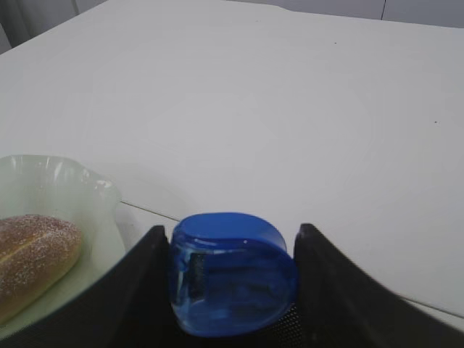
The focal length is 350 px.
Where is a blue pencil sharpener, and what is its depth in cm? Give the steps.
Position in the image: (232, 272)
Opposite edges: (170, 277), (296, 271)
Apparent size = sqrt((296 - 170)^2 + (277 - 271)^2) = 126 px
Physical size: about 3.9 cm
Distance = focal length * physical size / apparent size = 350 * 3.9 / 126 = 10.8 cm
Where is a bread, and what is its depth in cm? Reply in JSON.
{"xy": [32, 246], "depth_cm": 26.1}
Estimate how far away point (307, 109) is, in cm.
47.2
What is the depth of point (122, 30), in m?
0.72
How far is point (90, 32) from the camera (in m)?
0.72
